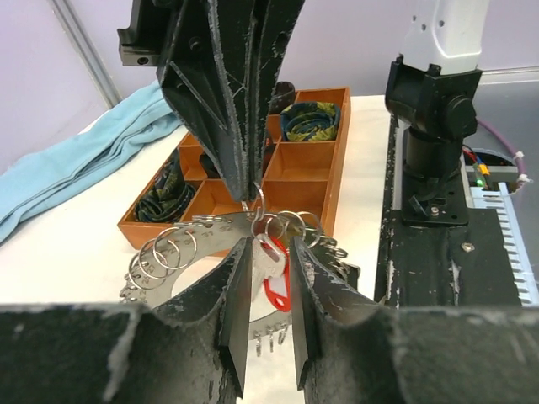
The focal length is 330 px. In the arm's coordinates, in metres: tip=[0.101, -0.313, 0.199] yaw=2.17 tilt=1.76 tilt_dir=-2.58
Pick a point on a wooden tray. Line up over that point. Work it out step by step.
Wooden tray: pixel (304, 172)
Spot straight below the gripper: (316, 397)
Error right in the image: about 0.014 m, ignoring height (the point only appears left of the landing spot because of the viewpoint)
Error up in the image: about 0.293 m
Image right, in the arm's axes = (cos(yaw), sin(yaw)) = (cos(2.17), sin(2.17)) = (-0.564, 0.826)
Image up, in the arm's axes = (-sin(yaw), cos(yaw)) = (-0.826, -0.564)
Move = error right * image right + error up * image up = 0.014 * (-0.564, 0.826) + 0.293 * (-0.826, -0.564) = (-0.250, -0.154) m
Goal = tip + move = (0.101, -0.313) + (-0.250, -0.154) = (-0.149, -0.467) m
Length of the move = sqrt((-0.250)^2 + (-0.154)^2) = 0.294 m
Lined up before the move (within 0.02 m)? 0.294 >= 0.02, so no
